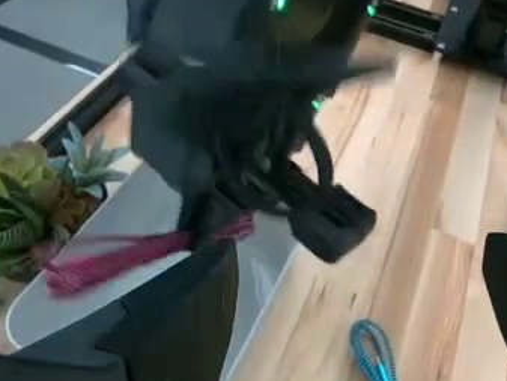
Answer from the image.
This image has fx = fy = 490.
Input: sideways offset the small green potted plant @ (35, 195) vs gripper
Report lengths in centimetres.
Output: It comes to 19.8 cm to the left.
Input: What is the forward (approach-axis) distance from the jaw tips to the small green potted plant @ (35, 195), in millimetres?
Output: Looks like 201 mm.
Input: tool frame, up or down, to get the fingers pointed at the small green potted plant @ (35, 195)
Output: The gripper should go down.
